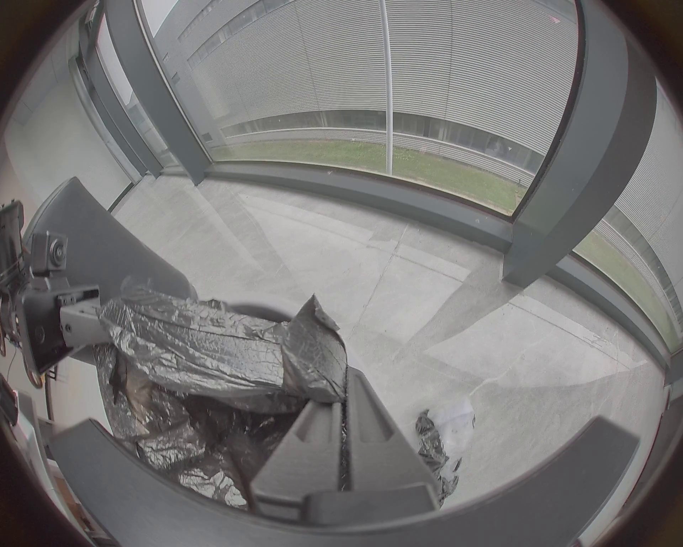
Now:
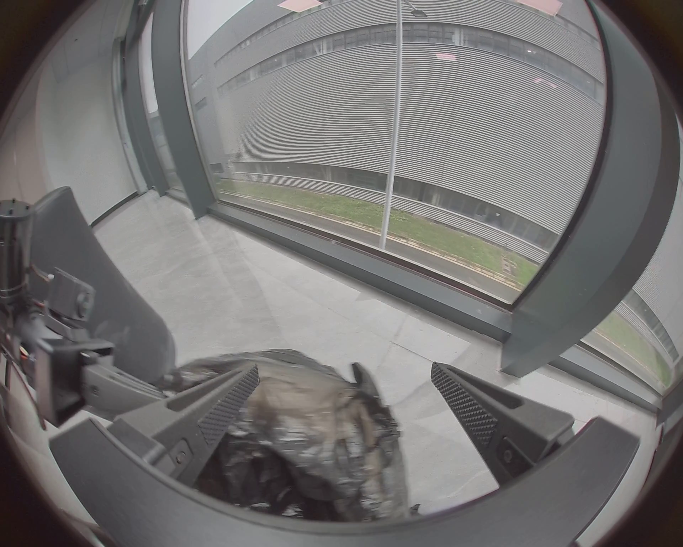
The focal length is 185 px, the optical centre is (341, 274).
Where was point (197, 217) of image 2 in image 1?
[197, 183]
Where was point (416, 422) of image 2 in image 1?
[419, 326]
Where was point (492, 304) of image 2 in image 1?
[492, 216]
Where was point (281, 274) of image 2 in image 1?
[284, 211]
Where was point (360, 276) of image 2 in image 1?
[358, 200]
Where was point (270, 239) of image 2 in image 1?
[269, 184]
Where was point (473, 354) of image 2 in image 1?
[475, 263]
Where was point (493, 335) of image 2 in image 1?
[495, 246]
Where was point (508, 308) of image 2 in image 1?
[508, 219]
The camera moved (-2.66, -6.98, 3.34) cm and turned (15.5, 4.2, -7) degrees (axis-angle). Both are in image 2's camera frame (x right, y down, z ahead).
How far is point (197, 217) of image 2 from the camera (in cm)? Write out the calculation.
Same point in image 1: (197, 183)
Lens distortion: too large to triangulate
Estimated depth ≈ 88.3 cm
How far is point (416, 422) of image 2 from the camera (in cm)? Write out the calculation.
Same point in image 1: (419, 326)
Lens distortion: too large to triangulate
Estimated depth ≈ 27.0 cm
